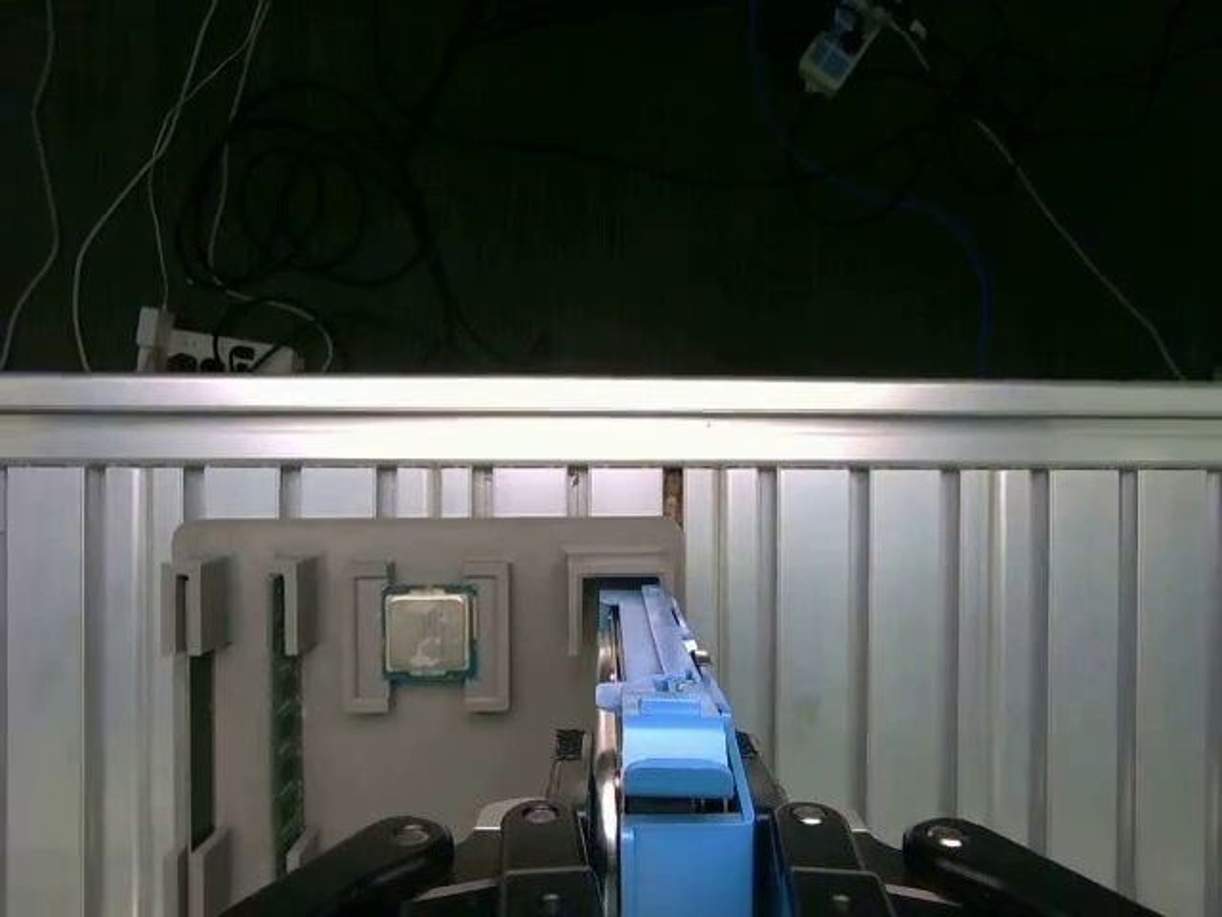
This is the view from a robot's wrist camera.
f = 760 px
1. For a two-finger grasp, how wide is the processor chip @ (424, 633), in centimetres? Number only.
3.6
2. how far between the processor chip @ (424, 633) and the green memory stick @ (285, 705)
[centimetres] Number only.
6.0
3. Tell me which of the grey fixture plate @ (514, 554) and the disk @ (665, 734) is more distant from the lens.
grey fixture plate
